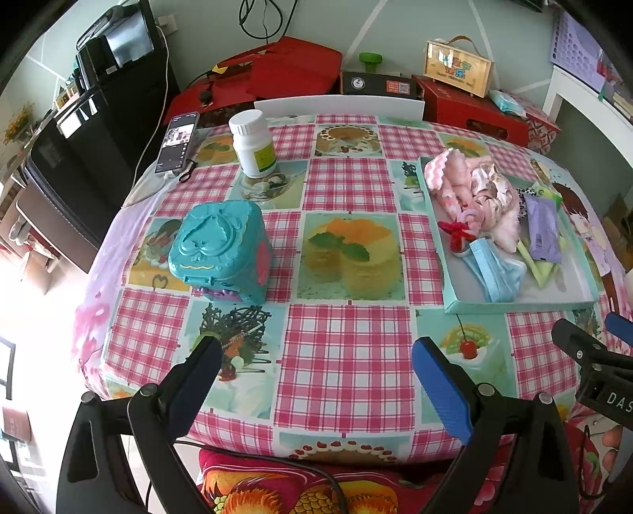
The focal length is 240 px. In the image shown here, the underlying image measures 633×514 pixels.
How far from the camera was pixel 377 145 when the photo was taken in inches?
14.68

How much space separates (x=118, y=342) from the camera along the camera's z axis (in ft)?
0.755

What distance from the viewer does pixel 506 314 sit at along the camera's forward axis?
0.209 metres

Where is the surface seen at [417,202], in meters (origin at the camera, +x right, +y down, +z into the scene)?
(0.138, -0.095, 0.300)

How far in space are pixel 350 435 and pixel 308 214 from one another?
0.251 metres

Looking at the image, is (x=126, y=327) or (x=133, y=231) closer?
(x=126, y=327)

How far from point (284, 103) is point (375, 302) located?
19.85 inches

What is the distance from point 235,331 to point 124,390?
17.2 centimetres

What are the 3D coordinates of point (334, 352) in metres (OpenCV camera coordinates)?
(0.018, 0.075, 0.216)

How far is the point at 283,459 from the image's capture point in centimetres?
17.3

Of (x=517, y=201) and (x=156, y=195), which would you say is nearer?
(x=517, y=201)

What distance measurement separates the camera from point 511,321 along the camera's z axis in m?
0.204

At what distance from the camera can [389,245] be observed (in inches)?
10.54

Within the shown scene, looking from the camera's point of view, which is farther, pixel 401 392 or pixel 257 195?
pixel 257 195

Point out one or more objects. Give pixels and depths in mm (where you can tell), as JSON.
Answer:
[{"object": "phone", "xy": [176, 142], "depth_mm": 398}, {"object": "teal toy box", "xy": [222, 249], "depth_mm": 180}, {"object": "purple packet", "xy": [544, 229]}, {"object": "pink knitted cloth", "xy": [451, 174], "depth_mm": 263}, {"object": "blue face mask", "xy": [495, 273], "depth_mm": 207}, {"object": "white pill bottle", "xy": [253, 142], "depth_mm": 295}]

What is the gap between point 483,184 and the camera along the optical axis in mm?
236

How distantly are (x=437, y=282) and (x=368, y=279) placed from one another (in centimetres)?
7.9

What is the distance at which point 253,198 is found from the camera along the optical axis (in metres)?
0.333
